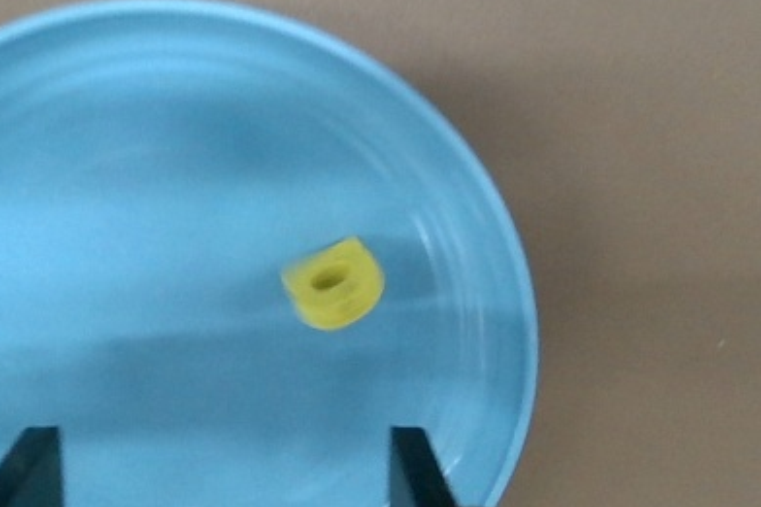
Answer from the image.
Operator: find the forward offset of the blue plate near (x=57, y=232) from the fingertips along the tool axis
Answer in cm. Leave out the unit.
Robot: 5.1
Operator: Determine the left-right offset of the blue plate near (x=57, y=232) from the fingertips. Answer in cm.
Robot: left by 5.0
